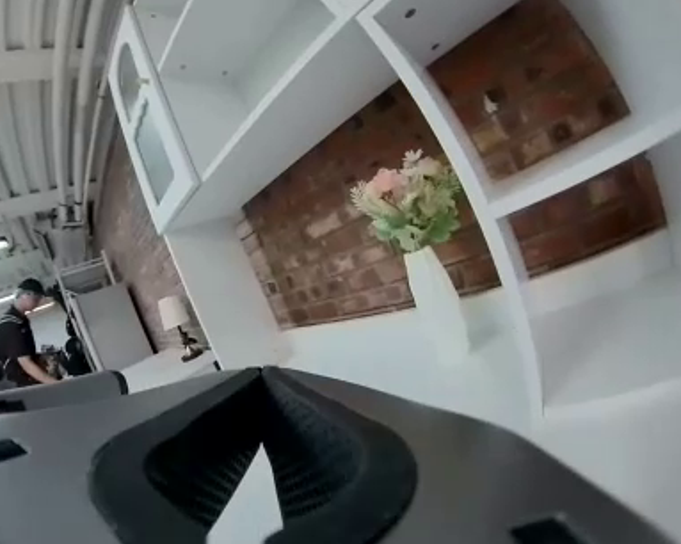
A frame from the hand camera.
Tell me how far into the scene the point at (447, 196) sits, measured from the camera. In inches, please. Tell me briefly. Along the camera's viewing axis, the point at (447, 196) is 16.7 inches out.
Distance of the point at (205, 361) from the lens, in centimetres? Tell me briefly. The point at (205, 361) appears at a camera distance of 126.1 centimetres.
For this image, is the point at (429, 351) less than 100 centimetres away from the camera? yes
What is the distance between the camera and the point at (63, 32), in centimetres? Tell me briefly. In this image, the depth of the point at (63, 32) is roughly 53.2 centimetres.
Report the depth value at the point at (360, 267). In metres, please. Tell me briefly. From the viewpoint of this photo, the point at (360, 267) is 0.739 metres away.
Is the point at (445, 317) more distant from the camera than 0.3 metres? yes
